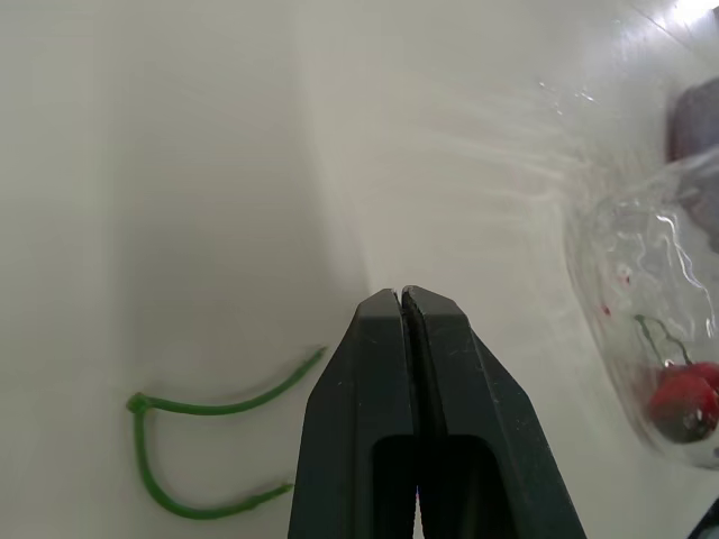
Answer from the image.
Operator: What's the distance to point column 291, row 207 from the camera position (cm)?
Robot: Approx. 12.6 cm
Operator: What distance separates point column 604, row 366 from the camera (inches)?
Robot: Approx. 8.5 in
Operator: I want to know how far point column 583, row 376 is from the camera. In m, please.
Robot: Approx. 0.202 m
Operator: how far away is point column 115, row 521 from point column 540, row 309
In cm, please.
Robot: Approx. 17.0 cm
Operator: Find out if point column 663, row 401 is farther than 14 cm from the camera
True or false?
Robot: True
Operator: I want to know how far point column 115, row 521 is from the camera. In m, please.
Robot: Approx. 0.084 m
